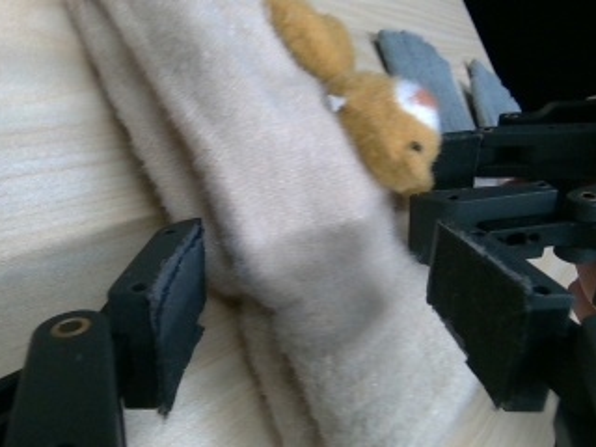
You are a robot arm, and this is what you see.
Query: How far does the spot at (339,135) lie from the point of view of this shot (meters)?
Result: 0.114
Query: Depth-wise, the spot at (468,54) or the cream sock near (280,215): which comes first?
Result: cream sock near (280,215)
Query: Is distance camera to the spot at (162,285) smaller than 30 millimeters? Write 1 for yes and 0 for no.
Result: 0
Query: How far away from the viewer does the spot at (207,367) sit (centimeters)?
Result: 10.9
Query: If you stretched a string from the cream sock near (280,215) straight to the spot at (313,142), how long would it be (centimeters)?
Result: 2.2
